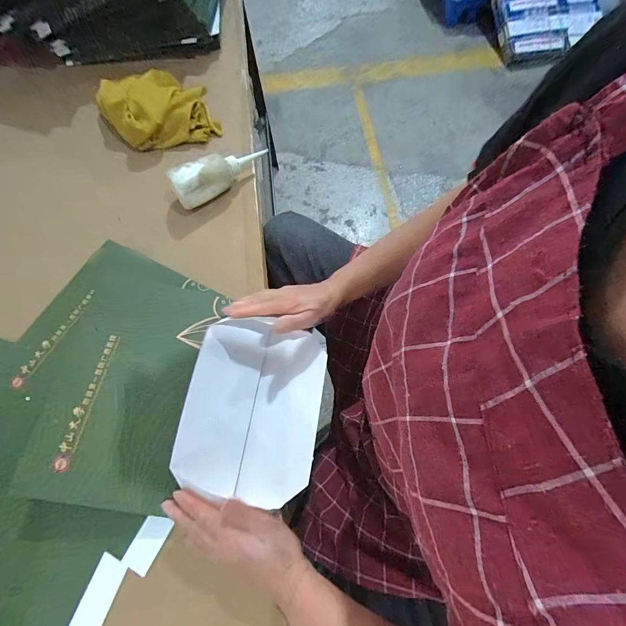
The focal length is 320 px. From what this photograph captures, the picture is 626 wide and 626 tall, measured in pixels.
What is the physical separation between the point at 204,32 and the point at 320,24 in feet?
6.684

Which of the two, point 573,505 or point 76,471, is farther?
point 76,471

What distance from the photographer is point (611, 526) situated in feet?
0.334

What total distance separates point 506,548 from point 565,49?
257.7cm

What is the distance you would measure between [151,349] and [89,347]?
0.071 m

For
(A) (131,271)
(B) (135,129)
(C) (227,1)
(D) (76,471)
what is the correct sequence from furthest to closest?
(C) (227,1)
(B) (135,129)
(A) (131,271)
(D) (76,471)

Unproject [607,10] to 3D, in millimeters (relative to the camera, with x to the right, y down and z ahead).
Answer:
(1658, -1707, 1790)

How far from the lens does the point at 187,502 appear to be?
322 mm

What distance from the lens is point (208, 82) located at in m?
0.688

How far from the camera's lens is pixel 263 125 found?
1.300 meters

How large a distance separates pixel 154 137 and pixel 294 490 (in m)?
0.604

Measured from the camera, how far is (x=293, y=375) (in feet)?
1.392

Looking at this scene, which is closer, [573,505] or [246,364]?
[573,505]

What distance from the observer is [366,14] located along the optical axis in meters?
2.084

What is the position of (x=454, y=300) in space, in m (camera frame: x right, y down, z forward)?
(0.074, -0.006, 0.167)

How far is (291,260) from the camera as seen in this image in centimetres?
52.3

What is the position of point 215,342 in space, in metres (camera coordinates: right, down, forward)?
(-0.123, 0.037, 0.401)

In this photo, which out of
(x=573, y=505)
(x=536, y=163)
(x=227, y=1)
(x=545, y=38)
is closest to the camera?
(x=573, y=505)

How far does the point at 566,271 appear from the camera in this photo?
0.392 feet

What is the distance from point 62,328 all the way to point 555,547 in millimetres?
551

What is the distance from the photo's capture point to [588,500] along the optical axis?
107 mm

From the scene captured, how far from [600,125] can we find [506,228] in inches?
2.08

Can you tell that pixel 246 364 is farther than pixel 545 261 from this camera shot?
Yes
